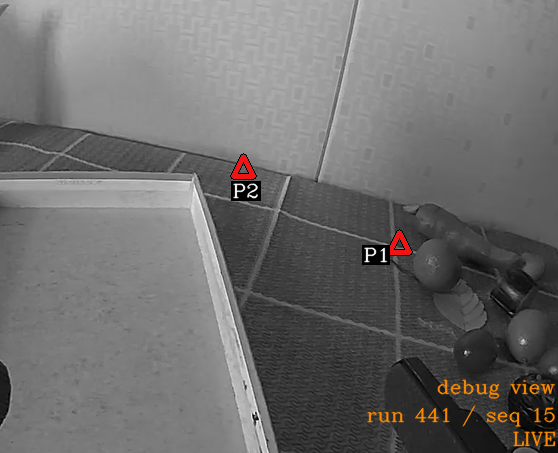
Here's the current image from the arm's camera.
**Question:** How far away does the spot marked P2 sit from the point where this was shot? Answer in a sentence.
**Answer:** The spot marked P2 sits about 17.4 inches away.

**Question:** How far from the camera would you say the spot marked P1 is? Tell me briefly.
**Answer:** Depth: 15.3 inches.

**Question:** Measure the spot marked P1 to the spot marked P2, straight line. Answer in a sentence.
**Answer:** I get 6.6 inches.

